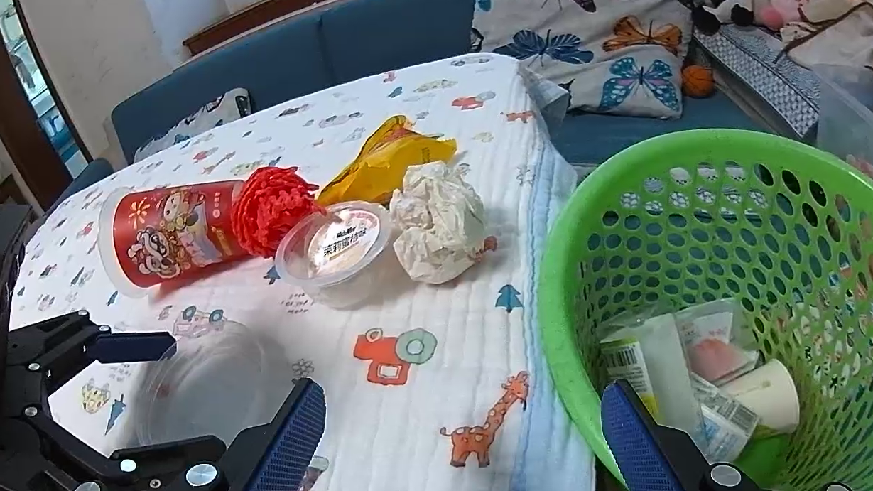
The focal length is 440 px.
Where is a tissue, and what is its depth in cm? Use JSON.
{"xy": [437, 210], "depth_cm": 21.4}
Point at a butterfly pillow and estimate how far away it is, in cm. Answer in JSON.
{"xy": [602, 31], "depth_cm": 93.9}
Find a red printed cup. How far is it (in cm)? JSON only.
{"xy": [165, 233], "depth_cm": 25.6}
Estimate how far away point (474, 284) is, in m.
0.230
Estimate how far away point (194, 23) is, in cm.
143.6
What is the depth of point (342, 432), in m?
0.185
